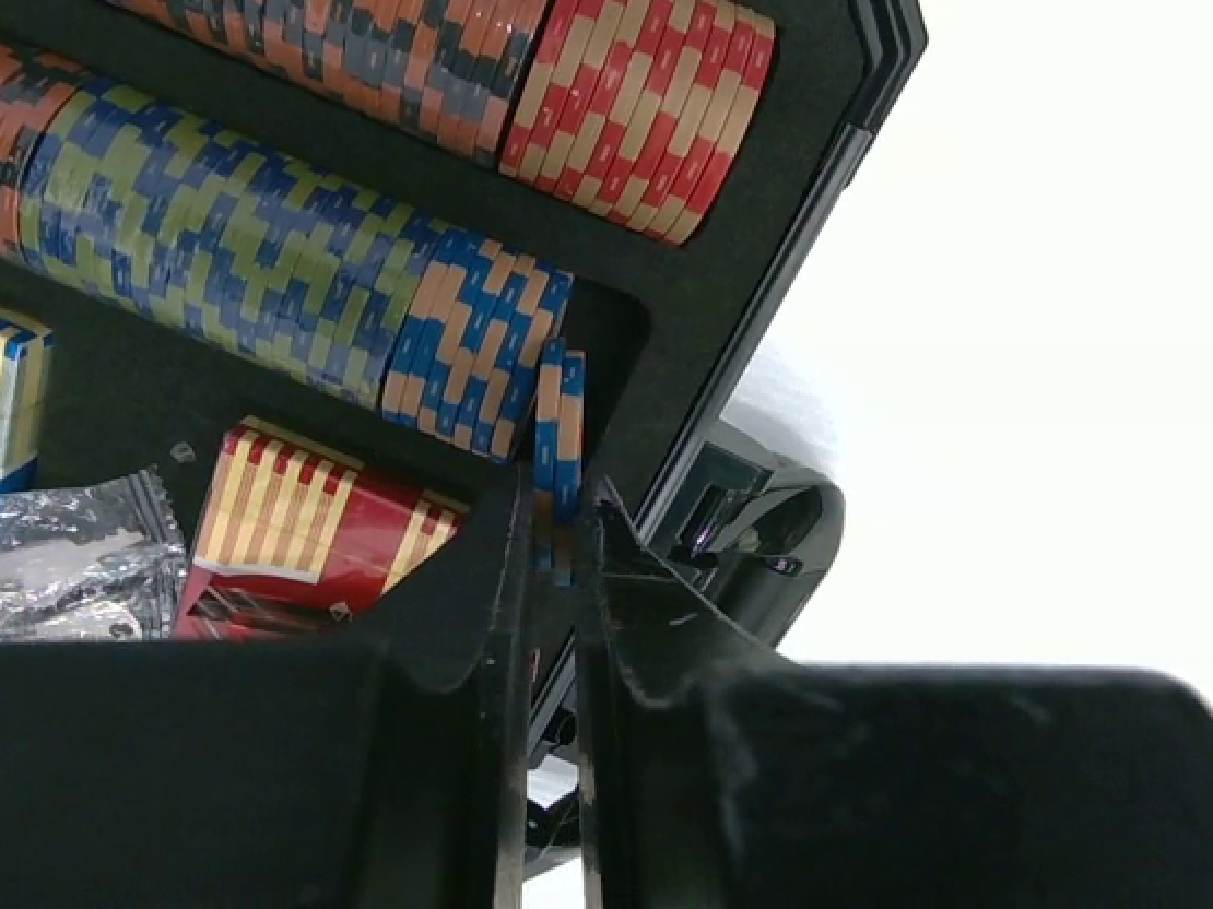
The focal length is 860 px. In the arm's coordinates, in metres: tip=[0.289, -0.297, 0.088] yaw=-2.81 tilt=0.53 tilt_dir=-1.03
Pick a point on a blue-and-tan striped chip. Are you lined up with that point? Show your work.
Blue-and-tan striped chip: pixel (551, 405)
Spot straight below the gripper: (590, 368)
Offset right in the image ≈ 0.002 m
Offset up in the image ≈ 0.021 m (measured parallel to the ground, though from here the point appears below the landing spot)
Image right, in the arm's axes = (cos(yaw), sin(yaw)) = (cos(-2.81), sin(-2.81)) = (-0.946, -0.326)
Image up, in the arm's axes = (-sin(yaw), cos(yaw)) = (0.326, -0.946)
Move = offset right × image right + offset up × image up = 0.002 × (-0.946, -0.326) + 0.021 × (0.326, -0.946) = (0.005, -0.021) m
Goal = tip + move = (0.289, -0.297) + (0.005, -0.021) = (0.294, -0.318) m
Distance to move = √(0.005² + (-0.021)²) = 0.022 m
Lined up (within 0.02 m)? 0.022 ≥ 0.02, so no
